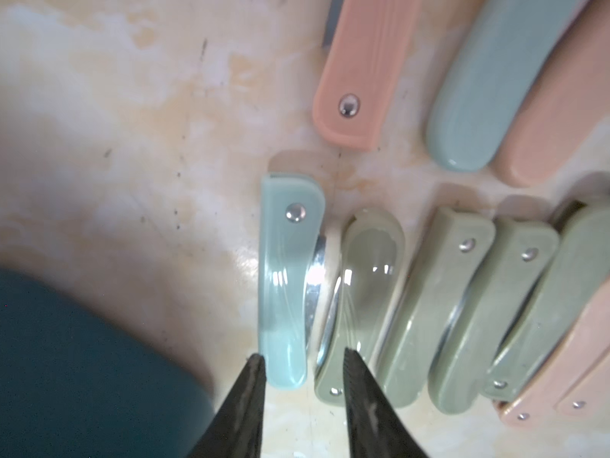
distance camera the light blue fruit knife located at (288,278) about 9.8 centimeters
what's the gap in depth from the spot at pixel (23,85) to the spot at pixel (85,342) about 2.4 centimeters
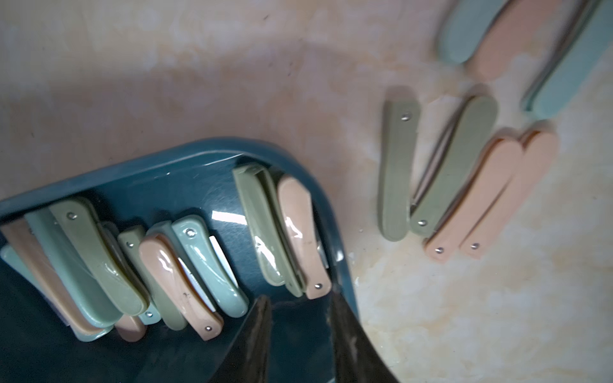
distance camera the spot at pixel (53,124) about 14.8 centimeters
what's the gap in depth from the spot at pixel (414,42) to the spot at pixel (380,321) about 7.9 centimeters
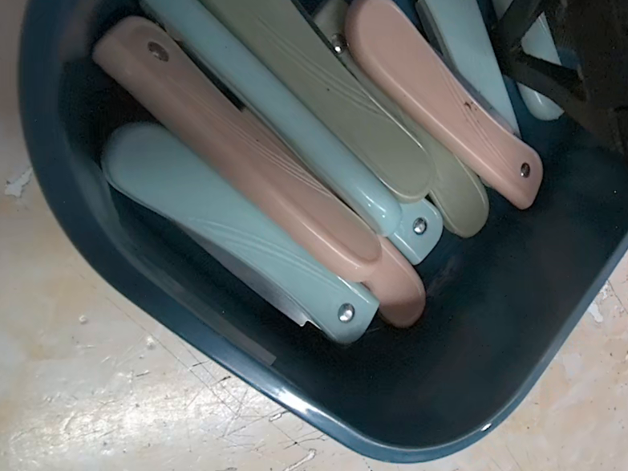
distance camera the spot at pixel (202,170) about 15.9 centimeters
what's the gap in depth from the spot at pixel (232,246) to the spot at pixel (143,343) about 2.7 centimeters
